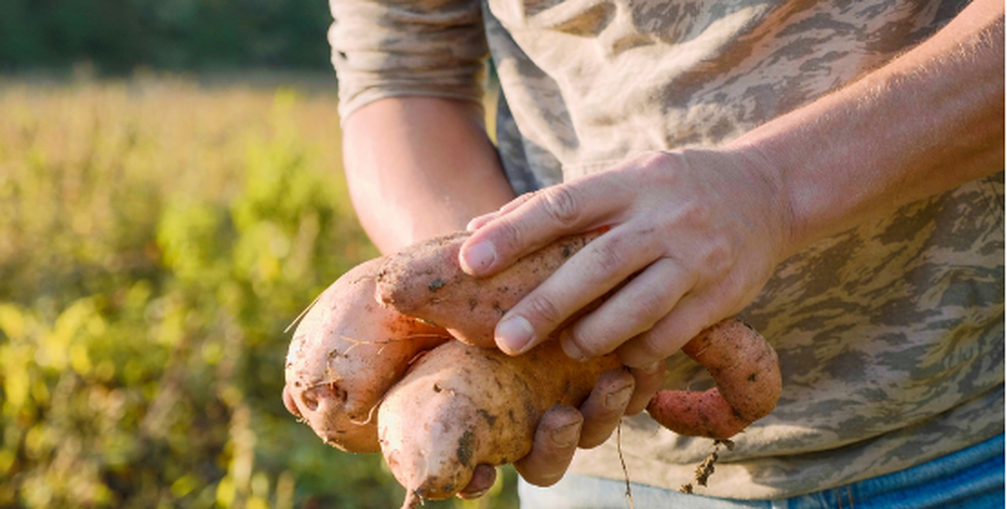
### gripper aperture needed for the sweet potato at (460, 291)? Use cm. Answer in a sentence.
It's about 5.4 centimeters across.

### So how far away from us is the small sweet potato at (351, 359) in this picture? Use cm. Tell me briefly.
Estimated at 60.1 centimeters.

